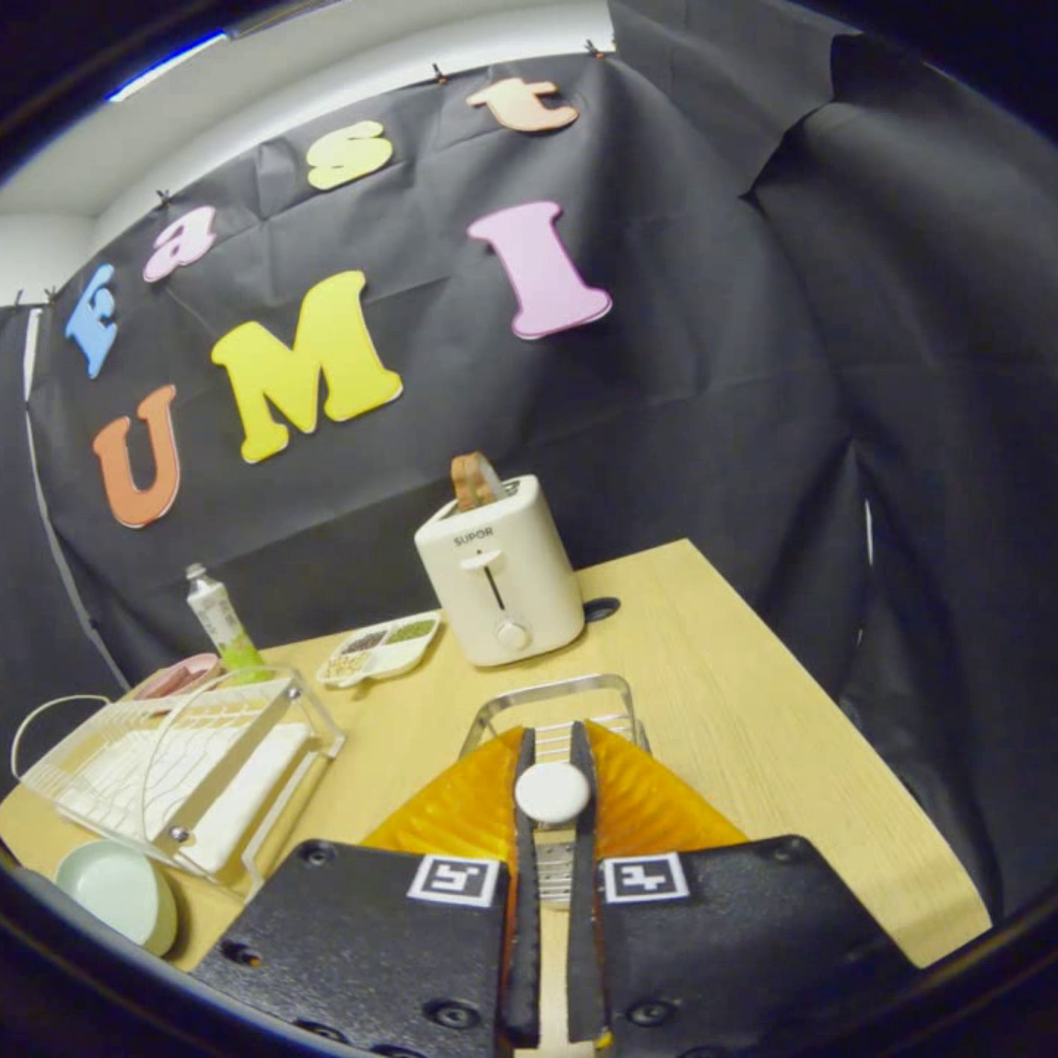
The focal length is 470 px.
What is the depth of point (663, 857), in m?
0.06
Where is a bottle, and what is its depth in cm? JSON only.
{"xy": [215, 610], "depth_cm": 51.6}
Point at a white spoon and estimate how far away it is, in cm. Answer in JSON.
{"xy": [551, 792], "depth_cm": 9.2}
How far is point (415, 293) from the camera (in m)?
0.64
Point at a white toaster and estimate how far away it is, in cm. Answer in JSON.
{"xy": [498, 578], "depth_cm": 39.0}
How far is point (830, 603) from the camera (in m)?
0.76
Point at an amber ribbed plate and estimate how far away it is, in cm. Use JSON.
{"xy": [463, 817], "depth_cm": 8.5}
